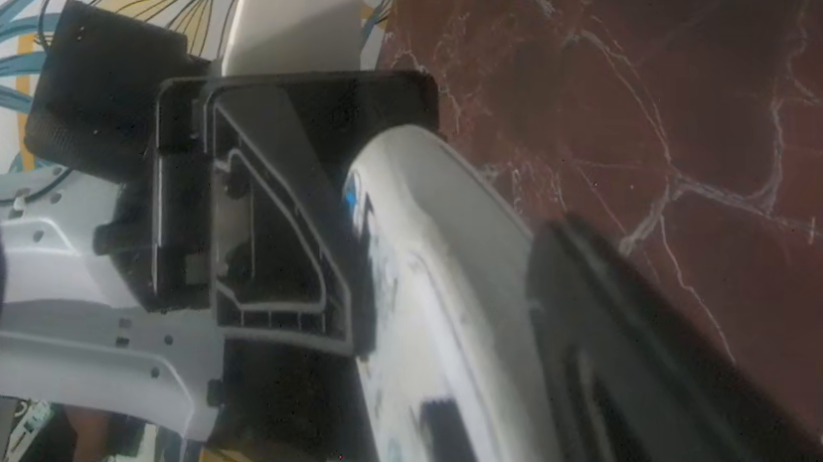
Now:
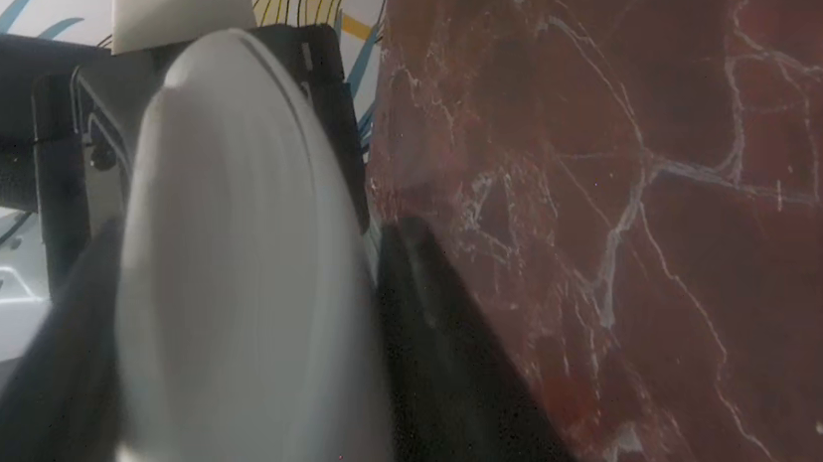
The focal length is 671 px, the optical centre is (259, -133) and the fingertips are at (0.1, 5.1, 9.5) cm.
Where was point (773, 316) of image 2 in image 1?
[790, 336]
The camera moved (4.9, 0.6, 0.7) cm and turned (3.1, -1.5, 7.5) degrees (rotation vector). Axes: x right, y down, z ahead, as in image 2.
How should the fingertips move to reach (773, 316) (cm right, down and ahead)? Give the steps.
Same point in image 1: (790, 336)
Lens distortion: small
Without the rotation = (790, 336) rotated by (-3.1, 1.5, -7.5) degrees = (904, 323)
Parallax in x = 904 − 773 = 131 px
Pixels from centre = 904 − 259 = 645 px
Depth = (focal length × move right − pixels from centre × move ahead) / parallax = (671 × 4.9 − 645 × 0.7) / 131 = (3287.9 − 451.5) / 131 = 2836.4 / 131 = 21.7 cm
Right of the camera ≈ 16.7 cm
Down from the camera ≈ 13.6 cm
Offset = (right, down, depth) − fingertips = (16.7, 13.6, 21.7) − (0.1, 5.1, 9.5) = (16.6, 8.5, 12.2) cm
Is that point where the fingertips would close? no
